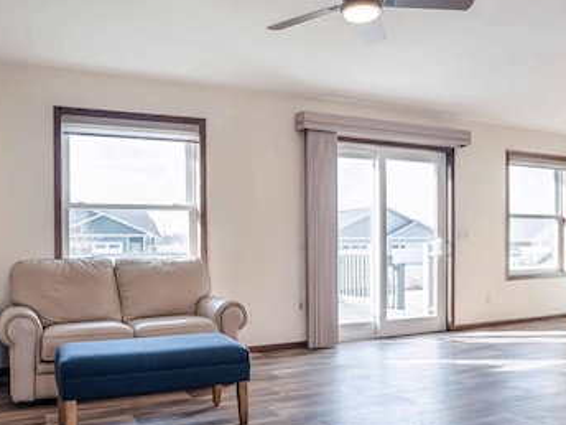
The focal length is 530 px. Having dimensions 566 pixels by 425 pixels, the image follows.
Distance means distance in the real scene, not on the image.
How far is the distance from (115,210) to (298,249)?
5.86 feet

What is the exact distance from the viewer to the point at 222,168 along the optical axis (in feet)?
16.1

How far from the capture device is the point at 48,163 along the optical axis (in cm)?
429

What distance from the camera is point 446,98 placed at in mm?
5733

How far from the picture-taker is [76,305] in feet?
12.7

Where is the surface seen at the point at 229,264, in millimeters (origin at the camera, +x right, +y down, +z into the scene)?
(-501, 487, 4878)

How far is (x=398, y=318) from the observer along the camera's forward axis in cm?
589

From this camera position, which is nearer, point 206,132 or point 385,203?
point 206,132

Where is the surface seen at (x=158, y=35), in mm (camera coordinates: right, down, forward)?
(-936, -1316, 4030)

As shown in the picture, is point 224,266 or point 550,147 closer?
point 224,266

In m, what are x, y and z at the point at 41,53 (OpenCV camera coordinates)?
(-1.86, -1.22, 4.11)

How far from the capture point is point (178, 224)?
15.7 ft

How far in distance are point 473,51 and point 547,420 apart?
310 cm

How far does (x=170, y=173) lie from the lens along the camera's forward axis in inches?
188

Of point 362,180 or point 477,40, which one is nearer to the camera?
point 477,40

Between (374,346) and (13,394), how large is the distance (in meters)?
3.27

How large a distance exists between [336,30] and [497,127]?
3.35 m

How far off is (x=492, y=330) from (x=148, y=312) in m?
4.13

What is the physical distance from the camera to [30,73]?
14.1 feet

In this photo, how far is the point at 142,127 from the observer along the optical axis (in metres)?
4.61

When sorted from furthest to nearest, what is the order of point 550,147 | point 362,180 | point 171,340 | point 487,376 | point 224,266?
point 550,147 → point 362,180 → point 224,266 → point 487,376 → point 171,340

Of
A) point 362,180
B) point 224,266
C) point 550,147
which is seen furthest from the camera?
point 550,147

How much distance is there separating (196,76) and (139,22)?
92cm
